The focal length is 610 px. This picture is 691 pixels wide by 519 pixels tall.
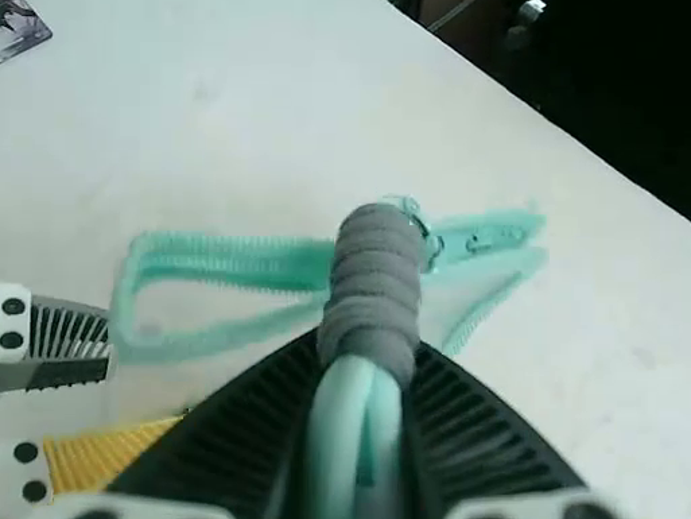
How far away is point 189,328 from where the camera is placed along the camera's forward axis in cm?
36.4

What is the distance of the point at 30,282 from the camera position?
0.36 meters

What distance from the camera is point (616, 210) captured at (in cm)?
46.8

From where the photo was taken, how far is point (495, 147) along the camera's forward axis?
0.48m

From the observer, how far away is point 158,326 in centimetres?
36.1

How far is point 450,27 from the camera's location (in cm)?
129.3

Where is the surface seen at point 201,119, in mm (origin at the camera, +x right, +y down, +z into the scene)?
(-105, -103, 450)

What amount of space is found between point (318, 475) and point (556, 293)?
1.156 feet

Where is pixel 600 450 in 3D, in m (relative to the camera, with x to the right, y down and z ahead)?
(0.152, 0.114, 0.359)

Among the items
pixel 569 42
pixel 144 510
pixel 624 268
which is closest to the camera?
pixel 144 510

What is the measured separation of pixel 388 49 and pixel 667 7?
28.5 centimetres

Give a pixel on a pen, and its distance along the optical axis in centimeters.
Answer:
(373, 277), 12.1 centimeters

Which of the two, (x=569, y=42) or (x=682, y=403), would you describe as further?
(x=569, y=42)

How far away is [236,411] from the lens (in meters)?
0.10

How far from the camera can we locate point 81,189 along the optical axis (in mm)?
401

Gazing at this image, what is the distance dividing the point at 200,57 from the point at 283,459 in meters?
0.45

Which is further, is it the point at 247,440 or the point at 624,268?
the point at 624,268

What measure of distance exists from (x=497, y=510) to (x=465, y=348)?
0.31 meters
